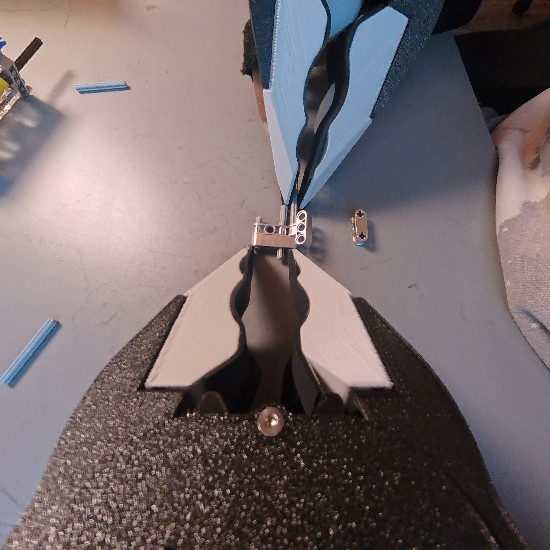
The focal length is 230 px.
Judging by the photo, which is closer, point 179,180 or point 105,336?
point 105,336

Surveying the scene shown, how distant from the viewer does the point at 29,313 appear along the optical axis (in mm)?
142

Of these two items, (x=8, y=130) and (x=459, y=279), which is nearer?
(x=459, y=279)

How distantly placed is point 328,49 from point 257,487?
0.219 m

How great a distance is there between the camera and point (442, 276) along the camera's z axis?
0.507 feet

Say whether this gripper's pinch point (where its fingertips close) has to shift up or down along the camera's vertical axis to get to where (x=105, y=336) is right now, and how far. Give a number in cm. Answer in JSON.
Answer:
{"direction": "down", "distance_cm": 5.1}

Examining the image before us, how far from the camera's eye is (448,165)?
7.02 inches

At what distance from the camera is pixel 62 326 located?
14.0cm

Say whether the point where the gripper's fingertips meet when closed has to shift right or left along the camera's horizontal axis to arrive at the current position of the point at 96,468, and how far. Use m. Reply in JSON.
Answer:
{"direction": "left", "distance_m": 0.036}

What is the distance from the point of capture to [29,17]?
0.211 m

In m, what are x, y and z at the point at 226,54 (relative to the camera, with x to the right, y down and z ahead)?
(-0.043, -0.196, 0.205)

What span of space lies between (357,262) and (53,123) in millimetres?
256

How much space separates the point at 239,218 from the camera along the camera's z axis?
0.163m

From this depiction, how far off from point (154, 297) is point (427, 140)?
9.29 inches

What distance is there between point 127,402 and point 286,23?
163 mm

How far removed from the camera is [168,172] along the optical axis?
0.563ft

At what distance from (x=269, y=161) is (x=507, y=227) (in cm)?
16.8

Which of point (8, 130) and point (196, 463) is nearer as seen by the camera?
point (196, 463)

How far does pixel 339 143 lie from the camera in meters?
0.136

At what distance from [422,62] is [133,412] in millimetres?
318

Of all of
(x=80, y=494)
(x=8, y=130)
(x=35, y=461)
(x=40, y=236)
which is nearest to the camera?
(x=80, y=494)

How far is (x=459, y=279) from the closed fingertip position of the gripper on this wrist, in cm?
12.4

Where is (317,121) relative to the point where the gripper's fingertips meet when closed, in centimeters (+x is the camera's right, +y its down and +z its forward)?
(3.4, -10.6, 2.8)

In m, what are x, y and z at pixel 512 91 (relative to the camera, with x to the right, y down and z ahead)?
(0.268, -0.206, 0.259)

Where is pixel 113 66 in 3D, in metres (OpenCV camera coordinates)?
(-0.138, -0.178, 0.198)

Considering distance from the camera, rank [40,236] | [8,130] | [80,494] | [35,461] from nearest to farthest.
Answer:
[80,494] → [35,461] → [40,236] → [8,130]

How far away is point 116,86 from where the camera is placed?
18.9cm
